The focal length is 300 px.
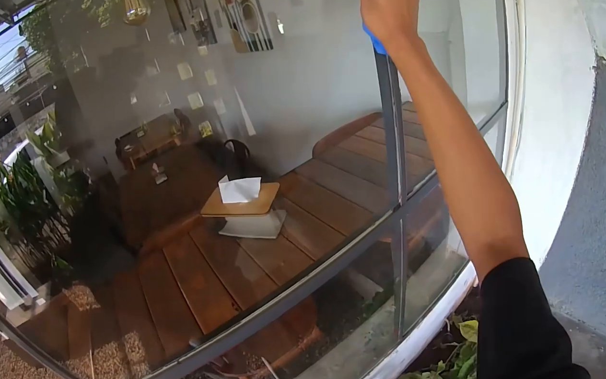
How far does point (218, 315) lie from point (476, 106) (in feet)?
3.175

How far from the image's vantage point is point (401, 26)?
27.7 cm

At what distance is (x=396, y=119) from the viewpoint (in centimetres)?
43.1

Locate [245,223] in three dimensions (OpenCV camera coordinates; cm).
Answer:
(-14.7, 9.0, 75.1)

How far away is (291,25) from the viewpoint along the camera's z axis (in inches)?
69.64

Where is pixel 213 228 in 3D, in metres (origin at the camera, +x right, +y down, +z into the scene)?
(-0.258, 0.116, 0.824)

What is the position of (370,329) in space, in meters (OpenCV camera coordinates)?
(0.232, 0.489, 0.921)

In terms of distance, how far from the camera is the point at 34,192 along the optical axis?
2.409m

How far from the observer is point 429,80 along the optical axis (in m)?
0.276

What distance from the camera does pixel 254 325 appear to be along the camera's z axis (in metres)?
0.400

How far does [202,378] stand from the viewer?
5.318 feet

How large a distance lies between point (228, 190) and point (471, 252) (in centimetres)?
59.4

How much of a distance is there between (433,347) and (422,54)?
1.379m

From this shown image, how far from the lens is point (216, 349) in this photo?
376 millimetres

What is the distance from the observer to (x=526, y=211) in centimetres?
105.7
